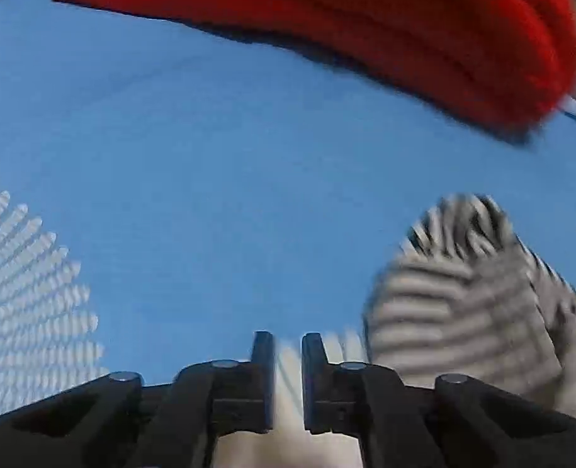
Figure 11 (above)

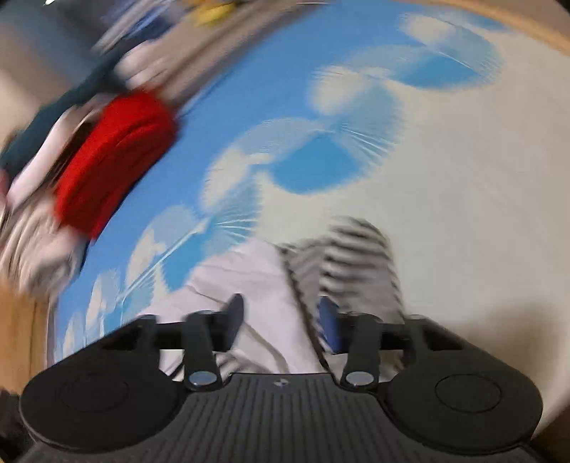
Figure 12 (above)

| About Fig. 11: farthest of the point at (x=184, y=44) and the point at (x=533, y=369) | point at (x=184, y=44) |
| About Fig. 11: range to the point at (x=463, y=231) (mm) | 328 |
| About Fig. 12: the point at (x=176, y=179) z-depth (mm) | 629 |
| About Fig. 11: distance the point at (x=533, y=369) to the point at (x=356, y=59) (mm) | 335 |
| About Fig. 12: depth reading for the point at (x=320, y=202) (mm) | 335 |
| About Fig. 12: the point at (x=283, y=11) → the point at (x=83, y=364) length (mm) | 1439 |
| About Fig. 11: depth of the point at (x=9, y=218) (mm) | 257 |
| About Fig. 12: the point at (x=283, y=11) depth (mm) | 929 |
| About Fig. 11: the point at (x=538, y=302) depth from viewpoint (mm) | 268 |
